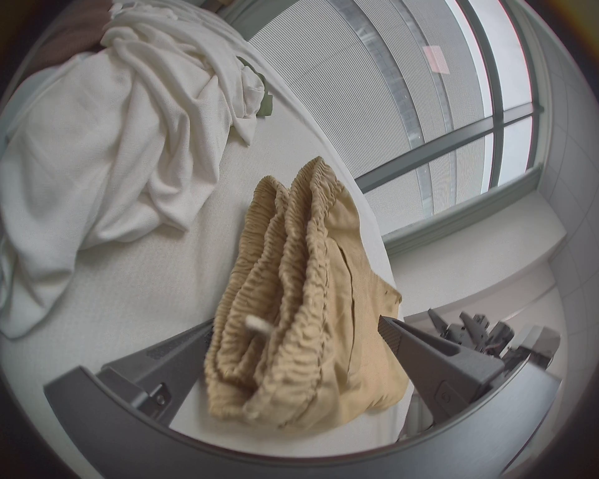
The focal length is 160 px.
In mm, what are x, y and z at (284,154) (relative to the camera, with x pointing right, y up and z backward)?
(-21, 124, -217)

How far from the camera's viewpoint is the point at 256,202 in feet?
0.37

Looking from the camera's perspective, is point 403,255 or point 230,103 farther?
point 403,255

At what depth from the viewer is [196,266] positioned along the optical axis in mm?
78

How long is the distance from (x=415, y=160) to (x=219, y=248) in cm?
152.0

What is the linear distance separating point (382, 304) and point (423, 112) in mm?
1423

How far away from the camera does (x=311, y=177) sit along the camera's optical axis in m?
0.10

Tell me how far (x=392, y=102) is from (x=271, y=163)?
1263 millimetres

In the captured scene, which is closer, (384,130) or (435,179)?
(384,130)

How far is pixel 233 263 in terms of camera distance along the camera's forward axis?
0.320 feet

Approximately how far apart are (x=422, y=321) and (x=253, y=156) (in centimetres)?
259.0

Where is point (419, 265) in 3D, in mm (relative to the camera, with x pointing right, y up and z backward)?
(1439, -308, -1640)

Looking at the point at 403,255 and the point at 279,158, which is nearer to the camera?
the point at 279,158

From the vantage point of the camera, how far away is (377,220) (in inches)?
60.80

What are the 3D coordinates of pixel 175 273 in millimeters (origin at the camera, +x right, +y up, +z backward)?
(-61, -17, -68)

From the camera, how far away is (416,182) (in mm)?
1187

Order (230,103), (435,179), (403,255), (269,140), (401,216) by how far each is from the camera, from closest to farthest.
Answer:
(230,103) → (269,140) → (435,179) → (401,216) → (403,255)

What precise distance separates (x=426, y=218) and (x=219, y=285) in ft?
6.65

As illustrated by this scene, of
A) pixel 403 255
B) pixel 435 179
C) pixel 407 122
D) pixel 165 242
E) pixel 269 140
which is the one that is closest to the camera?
pixel 165 242

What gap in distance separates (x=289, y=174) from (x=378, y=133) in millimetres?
1232

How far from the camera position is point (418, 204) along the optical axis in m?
1.36

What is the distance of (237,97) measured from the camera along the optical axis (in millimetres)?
111

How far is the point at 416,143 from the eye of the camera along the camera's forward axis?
1026 millimetres
